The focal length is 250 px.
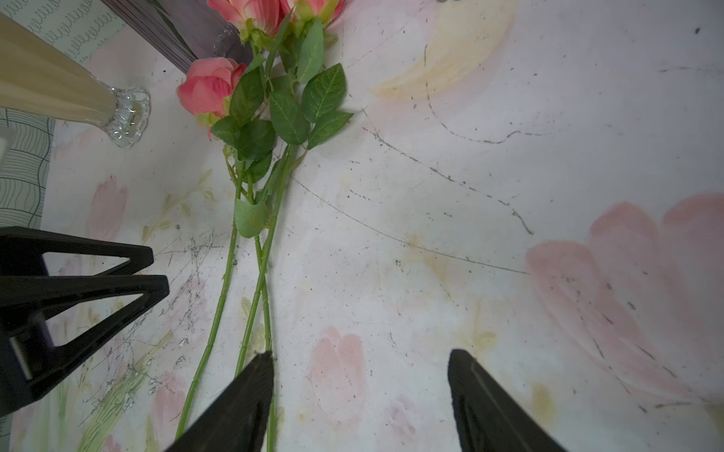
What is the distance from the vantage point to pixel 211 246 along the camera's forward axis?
29.0 centimetres

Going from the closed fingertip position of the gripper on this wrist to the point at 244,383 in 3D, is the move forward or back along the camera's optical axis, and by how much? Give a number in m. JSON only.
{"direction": "back", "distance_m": 0.019}

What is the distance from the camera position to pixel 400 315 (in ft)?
0.632

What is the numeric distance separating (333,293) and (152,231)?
0.287 meters

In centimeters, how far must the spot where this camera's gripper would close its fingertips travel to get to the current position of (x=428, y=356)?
10.6

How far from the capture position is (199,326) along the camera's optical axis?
28.0 centimetres

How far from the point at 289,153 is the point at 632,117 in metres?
0.251

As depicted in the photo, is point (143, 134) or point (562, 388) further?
point (143, 134)

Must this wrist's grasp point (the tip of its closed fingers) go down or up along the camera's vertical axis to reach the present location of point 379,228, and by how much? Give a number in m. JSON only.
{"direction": "up", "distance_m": 0.045}

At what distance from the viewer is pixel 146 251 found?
22.2cm

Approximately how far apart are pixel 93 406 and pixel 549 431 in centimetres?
52.0

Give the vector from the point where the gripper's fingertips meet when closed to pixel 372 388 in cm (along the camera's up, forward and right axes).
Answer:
(-6.9, 9.9, 1.0)

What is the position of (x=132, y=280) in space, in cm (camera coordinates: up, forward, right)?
(-3.8, 17.3, -15.4)

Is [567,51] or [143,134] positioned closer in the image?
[567,51]

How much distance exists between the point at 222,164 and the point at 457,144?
0.262 metres

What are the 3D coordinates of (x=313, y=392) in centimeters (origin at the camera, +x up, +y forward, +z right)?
(-13.5, 21.4, -3.8)

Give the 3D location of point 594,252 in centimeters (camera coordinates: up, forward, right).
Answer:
(-1.8, 15.1, 14.1)

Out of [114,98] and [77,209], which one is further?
[77,209]

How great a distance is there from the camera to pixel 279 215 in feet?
0.840

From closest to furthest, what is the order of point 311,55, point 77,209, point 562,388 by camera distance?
point 562,388
point 311,55
point 77,209

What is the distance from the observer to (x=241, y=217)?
0.706 ft

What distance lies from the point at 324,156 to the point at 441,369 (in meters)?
0.191

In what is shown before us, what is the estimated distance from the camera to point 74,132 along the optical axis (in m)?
0.495

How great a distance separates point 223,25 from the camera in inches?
10.00

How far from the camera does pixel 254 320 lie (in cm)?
25.0

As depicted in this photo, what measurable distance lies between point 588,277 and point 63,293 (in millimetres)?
302

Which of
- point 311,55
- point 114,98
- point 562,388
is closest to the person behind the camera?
point 562,388
